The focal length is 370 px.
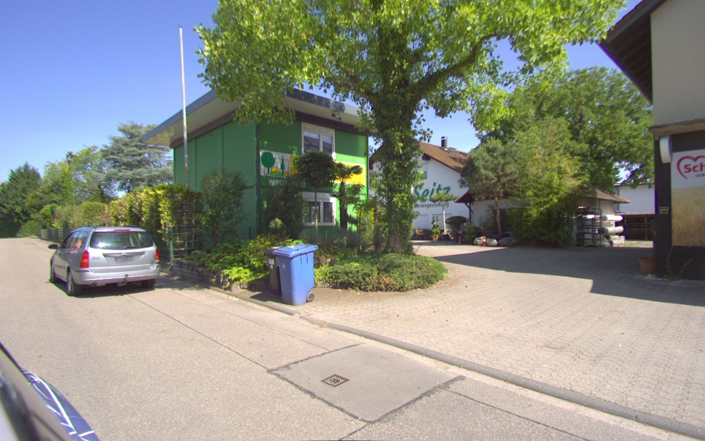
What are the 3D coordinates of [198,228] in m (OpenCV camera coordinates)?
(-4.85, 0.27, 11.92)

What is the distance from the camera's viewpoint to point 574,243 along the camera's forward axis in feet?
67.0

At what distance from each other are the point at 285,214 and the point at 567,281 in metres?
8.73

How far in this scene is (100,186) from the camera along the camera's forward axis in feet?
177

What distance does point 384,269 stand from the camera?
8.24 m

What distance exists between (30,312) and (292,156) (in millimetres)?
9558

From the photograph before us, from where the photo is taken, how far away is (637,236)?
42.5m

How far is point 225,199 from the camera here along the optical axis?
11.6m

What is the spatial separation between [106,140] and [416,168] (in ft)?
198

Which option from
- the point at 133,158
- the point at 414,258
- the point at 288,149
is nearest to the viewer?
the point at 414,258

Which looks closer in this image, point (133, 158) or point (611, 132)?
point (611, 132)

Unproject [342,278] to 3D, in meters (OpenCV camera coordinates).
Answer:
(-0.10, 1.28, 8.09)

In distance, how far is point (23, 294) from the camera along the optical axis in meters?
9.19

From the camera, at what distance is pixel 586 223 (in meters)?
22.7

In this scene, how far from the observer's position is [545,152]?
19.3 metres

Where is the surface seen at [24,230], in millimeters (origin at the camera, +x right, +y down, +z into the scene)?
(-60329, 2140, 68581)

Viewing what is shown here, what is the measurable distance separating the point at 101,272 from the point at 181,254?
16.9 feet

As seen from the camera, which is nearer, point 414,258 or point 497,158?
point 414,258

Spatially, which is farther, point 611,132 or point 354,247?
point 611,132

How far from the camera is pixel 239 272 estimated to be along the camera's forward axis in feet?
31.1

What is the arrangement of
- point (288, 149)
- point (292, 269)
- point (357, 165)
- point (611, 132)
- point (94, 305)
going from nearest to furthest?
point (292, 269) → point (94, 305) → point (288, 149) → point (357, 165) → point (611, 132)

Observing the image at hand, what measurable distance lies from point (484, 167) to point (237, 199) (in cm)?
1330

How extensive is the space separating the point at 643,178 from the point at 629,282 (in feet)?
84.0
